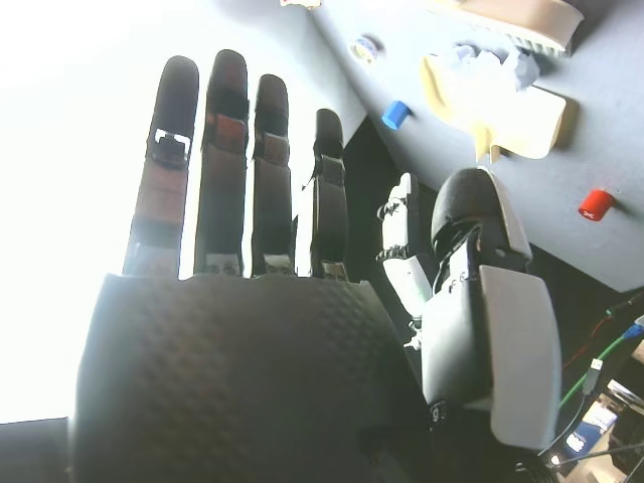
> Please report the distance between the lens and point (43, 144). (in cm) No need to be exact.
~42 centimeters
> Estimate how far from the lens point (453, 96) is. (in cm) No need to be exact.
~47 centimeters
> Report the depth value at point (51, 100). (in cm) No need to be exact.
~40 centimeters
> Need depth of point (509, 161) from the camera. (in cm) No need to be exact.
~54 centimeters
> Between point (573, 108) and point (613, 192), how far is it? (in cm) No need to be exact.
~17 centimeters
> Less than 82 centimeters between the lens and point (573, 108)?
yep
